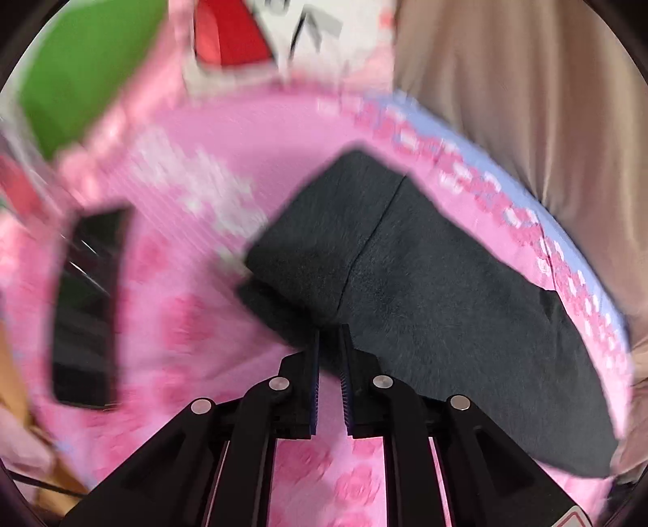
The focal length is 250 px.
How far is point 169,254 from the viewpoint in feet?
0.500

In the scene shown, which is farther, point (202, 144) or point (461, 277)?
point (202, 144)

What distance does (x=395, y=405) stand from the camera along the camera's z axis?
2.52 inches

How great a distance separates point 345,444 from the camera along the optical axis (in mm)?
128

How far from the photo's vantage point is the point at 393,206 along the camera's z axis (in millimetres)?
166

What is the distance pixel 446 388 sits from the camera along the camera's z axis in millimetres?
146

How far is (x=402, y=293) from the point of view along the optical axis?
16.3 centimetres

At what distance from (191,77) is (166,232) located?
25.7 centimetres

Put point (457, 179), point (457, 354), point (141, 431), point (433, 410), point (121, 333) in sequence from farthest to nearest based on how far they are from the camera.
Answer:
1. point (457, 179)
2. point (457, 354)
3. point (121, 333)
4. point (141, 431)
5. point (433, 410)

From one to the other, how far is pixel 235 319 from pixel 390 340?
0.098 meters

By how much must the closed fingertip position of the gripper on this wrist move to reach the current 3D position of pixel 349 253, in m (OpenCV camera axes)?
(0.014, -0.045, 0.010)

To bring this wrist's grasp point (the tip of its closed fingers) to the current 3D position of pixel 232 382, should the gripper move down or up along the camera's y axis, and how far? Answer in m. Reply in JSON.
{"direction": "down", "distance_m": 0.029}

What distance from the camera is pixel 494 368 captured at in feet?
0.537

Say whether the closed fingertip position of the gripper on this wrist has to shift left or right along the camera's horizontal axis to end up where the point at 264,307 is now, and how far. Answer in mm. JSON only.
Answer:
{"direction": "left", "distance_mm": 37}

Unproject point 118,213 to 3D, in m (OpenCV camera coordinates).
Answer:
(-0.174, -0.049, 0.153)

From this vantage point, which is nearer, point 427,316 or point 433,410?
point 433,410

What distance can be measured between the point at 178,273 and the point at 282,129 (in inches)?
7.68

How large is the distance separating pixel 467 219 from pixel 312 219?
0.689 ft

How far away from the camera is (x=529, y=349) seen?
0.601 ft

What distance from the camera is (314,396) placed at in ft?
0.245

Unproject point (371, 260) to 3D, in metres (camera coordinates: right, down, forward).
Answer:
(0.028, -0.007, 0.150)

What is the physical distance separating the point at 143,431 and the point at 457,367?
21.6 centimetres

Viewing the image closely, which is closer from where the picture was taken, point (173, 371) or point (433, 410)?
point (433, 410)

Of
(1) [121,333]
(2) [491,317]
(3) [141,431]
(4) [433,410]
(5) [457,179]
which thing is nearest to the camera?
(4) [433,410]

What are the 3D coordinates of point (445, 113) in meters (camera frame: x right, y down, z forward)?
(0.239, -0.315, 0.383)

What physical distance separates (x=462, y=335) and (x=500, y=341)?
5.2cm

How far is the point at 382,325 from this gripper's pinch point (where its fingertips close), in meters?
0.042
